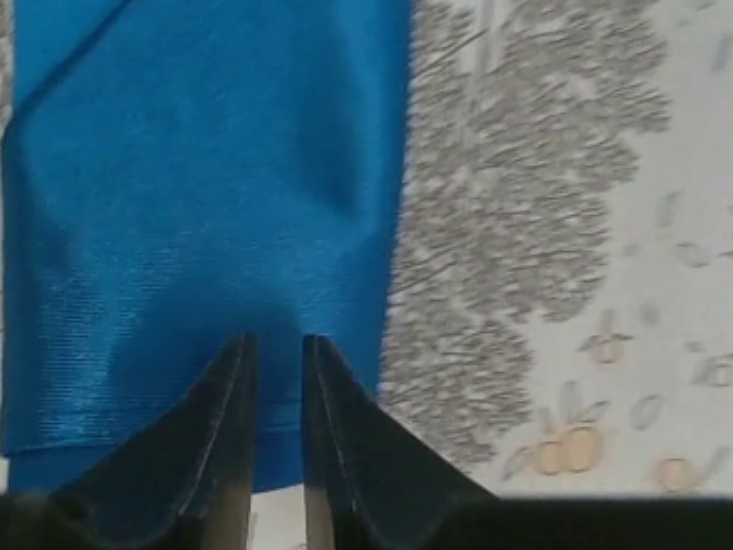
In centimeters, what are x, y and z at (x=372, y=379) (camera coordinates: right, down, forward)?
(0.1, 2.4, 19.3)

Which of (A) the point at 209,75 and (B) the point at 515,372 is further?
(B) the point at 515,372

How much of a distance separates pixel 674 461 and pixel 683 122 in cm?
8.1

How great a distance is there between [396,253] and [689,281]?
0.227 ft

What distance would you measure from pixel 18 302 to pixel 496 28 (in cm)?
12.0

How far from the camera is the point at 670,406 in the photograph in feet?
0.676

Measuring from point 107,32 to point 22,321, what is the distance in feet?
0.208

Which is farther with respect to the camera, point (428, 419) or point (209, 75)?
point (428, 419)

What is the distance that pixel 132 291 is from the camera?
17.4 centimetres

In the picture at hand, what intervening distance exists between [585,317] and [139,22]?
120 millimetres

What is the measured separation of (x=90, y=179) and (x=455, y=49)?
8.5cm

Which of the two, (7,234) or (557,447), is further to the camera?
(557,447)

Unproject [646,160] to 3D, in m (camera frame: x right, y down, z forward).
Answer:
(0.063, -0.026, 0.196)

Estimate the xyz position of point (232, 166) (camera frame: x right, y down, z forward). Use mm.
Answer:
(-28, -23, 174)

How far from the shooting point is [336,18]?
17.6cm

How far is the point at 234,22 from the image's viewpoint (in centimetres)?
16.9

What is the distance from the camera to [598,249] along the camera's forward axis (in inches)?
7.80

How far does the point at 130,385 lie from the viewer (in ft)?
0.582

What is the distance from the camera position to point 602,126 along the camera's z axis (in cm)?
19.4

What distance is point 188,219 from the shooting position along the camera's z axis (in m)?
0.173

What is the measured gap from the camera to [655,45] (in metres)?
0.192
